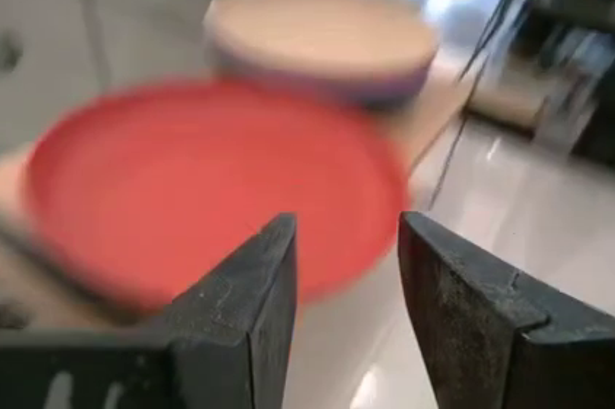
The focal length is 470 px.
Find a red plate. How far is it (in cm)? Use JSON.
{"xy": [175, 163], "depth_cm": 28.1}
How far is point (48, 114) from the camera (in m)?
2.094
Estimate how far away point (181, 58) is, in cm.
273.7
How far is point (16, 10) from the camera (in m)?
3.001
